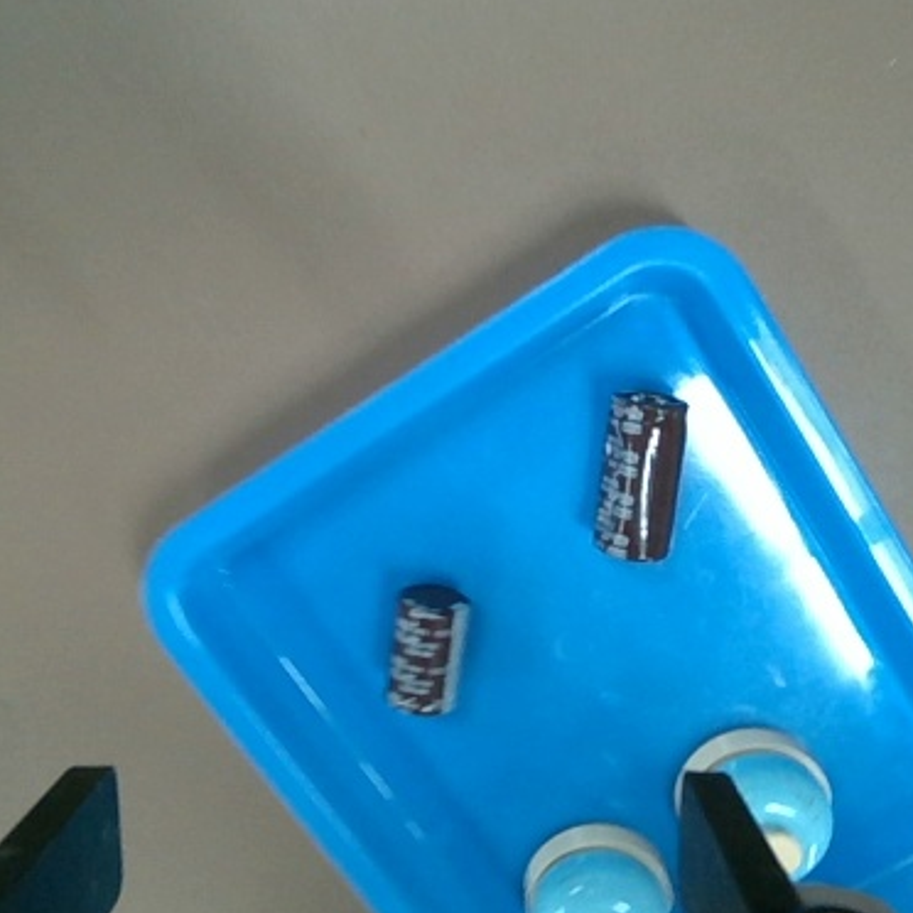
Would the tray near (786, 617) be on the right or left hand side of a person looking over the camera's shoulder?
right
If air were blown at the dark brown capacitor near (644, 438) from the outside inward toward the photo's middle, which way would the dark brown capacitor be pushed, right or left?
left
